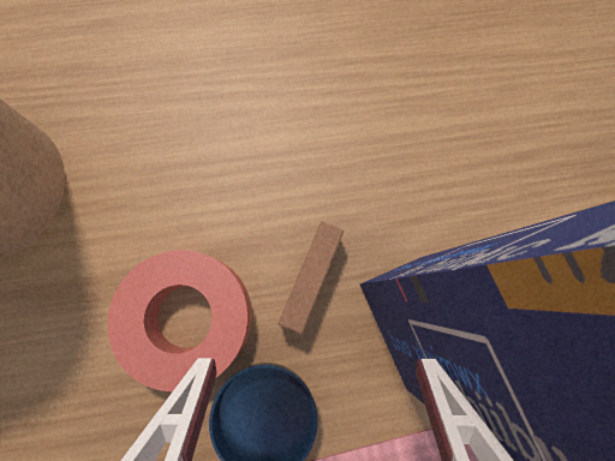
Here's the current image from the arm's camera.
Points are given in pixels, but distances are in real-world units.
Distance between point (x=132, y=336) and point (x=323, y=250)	9.9 centimeters
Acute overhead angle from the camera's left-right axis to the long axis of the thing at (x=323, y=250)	67°
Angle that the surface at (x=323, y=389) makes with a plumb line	90°
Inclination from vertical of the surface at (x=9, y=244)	4°
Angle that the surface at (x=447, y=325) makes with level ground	90°
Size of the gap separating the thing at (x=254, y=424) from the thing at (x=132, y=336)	0.5 centimeters
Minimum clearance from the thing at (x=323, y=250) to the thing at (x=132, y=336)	1.4 centimeters
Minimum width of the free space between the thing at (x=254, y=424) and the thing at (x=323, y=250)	1.8 centimeters
